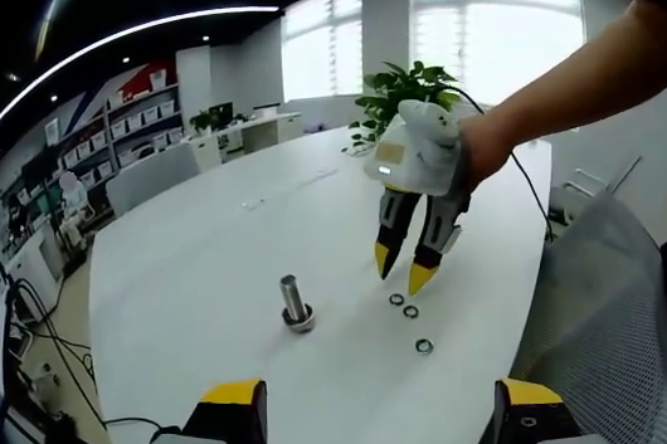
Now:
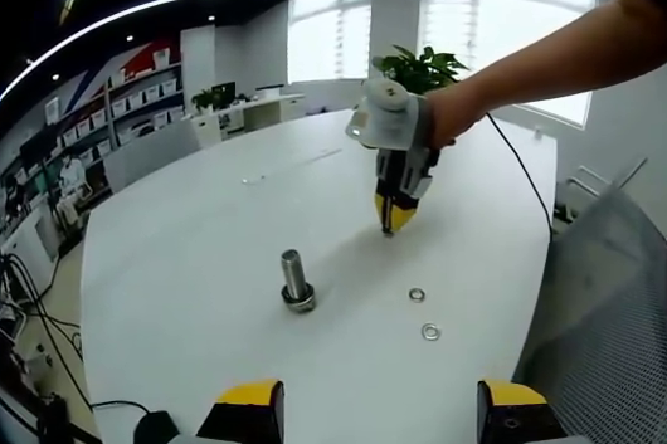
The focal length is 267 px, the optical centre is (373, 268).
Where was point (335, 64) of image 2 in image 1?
[329, 81]
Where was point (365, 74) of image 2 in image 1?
[359, 90]
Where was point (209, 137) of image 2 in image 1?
[208, 158]
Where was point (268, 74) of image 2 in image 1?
[264, 93]
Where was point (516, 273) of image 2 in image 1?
[510, 285]
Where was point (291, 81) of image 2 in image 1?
[287, 99]
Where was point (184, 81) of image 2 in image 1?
[181, 102]
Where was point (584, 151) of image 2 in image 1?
[579, 152]
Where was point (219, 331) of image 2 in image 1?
[224, 352]
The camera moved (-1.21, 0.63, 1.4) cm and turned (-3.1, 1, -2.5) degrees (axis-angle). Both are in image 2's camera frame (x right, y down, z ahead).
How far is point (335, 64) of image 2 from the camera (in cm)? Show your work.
Match in image 1: (329, 81)
Lens distortion: too large to triangulate
Estimated depth ≈ 287.1 cm
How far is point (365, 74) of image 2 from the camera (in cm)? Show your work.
Match in image 1: (359, 90)
Lens distortion: too large to triangulate
Estimated depth ≈ 282.1 cm
